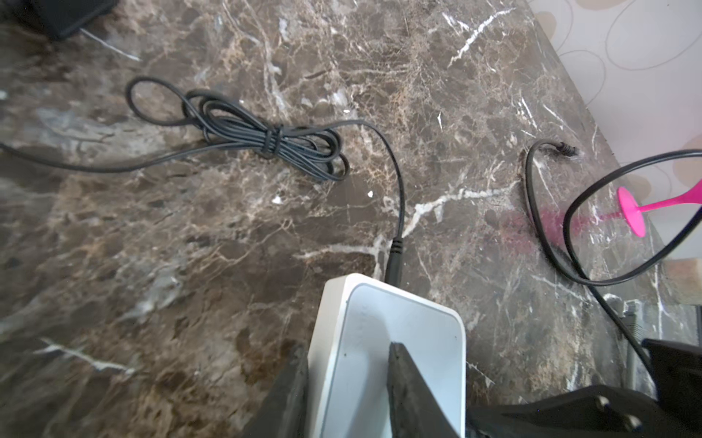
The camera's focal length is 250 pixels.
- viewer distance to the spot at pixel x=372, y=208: 142 mm
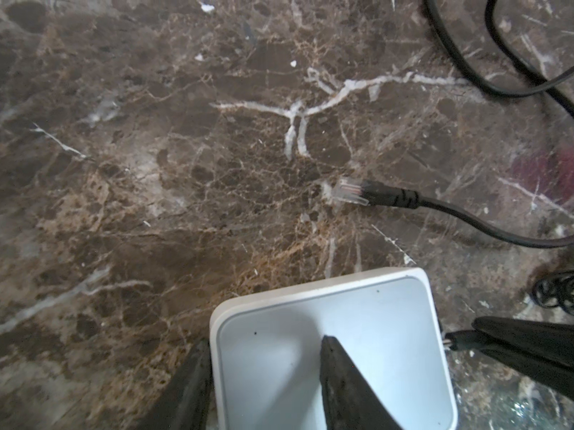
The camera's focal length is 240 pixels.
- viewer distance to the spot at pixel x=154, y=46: 120 mm
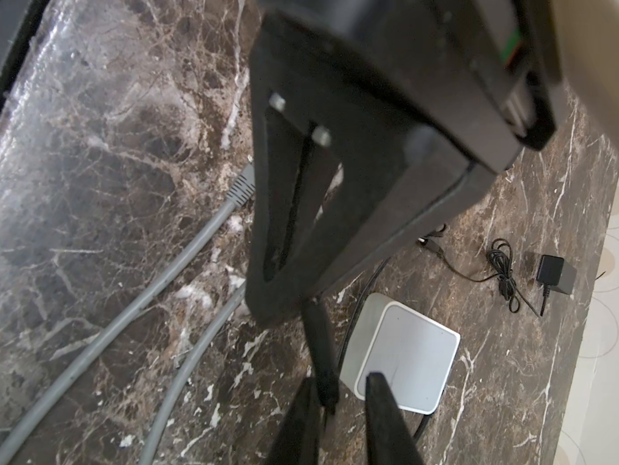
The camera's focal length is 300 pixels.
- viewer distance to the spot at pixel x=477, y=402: 328 mm
